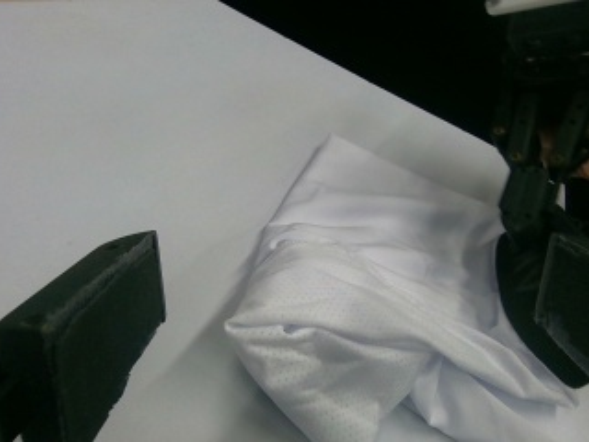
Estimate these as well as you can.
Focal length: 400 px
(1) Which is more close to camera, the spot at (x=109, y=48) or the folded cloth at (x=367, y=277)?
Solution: folded cloth at (x=367, y=277)
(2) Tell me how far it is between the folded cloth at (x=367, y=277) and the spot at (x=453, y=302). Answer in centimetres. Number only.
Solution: 8.4
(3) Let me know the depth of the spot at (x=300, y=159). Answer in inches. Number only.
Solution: 11.6
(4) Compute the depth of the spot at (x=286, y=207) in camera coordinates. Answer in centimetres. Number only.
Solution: 24.3
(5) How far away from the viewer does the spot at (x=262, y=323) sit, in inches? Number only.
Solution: 5.6
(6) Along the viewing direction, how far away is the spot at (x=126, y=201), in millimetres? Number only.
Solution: 210
